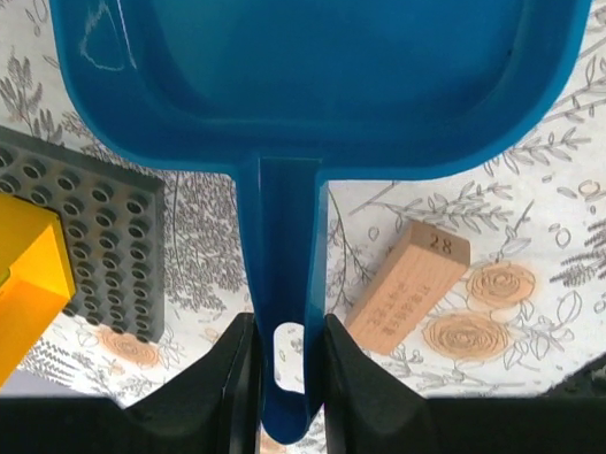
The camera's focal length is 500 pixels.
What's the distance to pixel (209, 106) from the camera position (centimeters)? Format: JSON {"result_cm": 13.3}
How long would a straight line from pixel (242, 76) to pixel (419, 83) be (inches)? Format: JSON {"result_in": 1.8}
